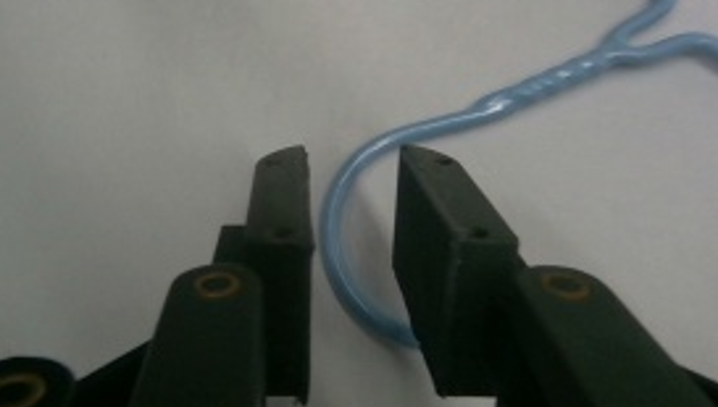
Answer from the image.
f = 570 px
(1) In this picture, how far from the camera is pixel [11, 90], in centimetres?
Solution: 13.6 centimetres
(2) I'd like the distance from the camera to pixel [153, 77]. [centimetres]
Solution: 13.7 centimetres
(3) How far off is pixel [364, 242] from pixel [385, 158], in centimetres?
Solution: 2.0 centimetres
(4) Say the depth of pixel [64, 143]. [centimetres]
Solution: 13.3 centimetres
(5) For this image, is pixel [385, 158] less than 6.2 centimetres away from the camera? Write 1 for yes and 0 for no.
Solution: 0
